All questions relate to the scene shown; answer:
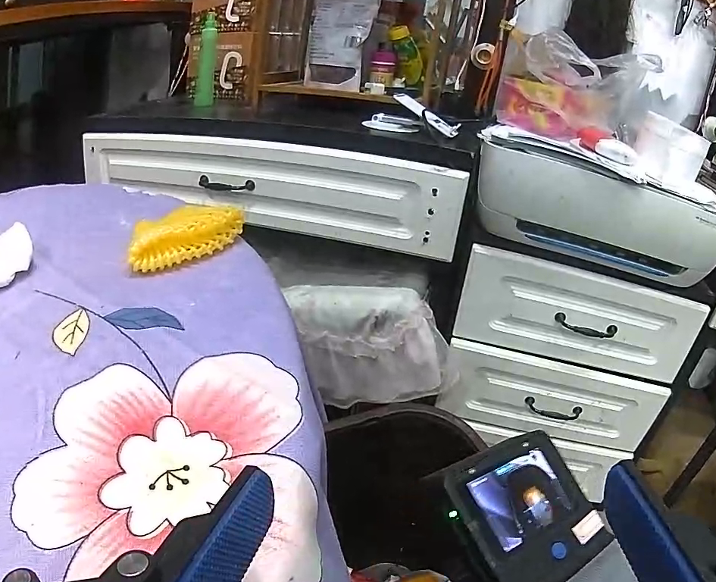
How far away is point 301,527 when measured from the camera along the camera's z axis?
16.6cm

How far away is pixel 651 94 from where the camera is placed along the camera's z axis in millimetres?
831

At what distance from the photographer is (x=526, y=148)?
0.578 m

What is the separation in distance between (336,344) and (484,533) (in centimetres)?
60.3

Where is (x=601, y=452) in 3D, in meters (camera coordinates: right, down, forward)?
(0.477, 0.316, 0.789)

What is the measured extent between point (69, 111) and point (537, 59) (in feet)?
4.455

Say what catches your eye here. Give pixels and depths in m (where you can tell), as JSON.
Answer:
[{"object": "printer", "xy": [605, 212], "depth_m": 0.568}, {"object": "bin", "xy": [393, 439], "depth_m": 0.463}, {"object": "lace-covered stool", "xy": [370, 341]}]

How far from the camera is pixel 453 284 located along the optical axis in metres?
0.744

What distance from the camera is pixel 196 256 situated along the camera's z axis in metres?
0.344

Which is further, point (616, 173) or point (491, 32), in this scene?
point (491, 32)

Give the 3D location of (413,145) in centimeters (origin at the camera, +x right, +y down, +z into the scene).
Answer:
(7.6, -21.7, 66.2)

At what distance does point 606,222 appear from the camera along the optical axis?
1.892ft

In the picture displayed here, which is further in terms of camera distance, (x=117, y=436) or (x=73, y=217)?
(x=73, y=217)

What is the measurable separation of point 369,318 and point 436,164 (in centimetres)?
26.9

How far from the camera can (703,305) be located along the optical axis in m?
0.610

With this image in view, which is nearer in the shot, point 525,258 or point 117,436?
point 117,436

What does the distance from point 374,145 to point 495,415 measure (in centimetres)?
52.6

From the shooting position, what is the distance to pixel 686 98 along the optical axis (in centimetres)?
80.2
